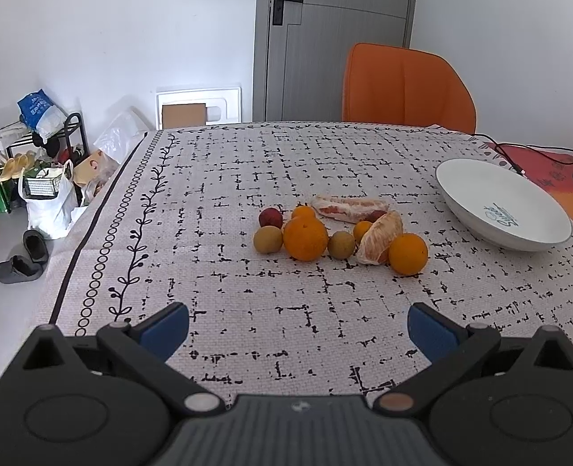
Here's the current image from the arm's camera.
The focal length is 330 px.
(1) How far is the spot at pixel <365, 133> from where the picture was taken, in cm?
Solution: 58.4
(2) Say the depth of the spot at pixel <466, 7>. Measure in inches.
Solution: 42.1
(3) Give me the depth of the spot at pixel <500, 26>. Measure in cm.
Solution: 91.3
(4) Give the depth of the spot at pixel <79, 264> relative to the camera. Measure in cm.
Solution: 27.1
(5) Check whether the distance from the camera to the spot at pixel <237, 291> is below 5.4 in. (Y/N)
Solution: N
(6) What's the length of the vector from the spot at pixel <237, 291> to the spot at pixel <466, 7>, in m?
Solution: 1.573
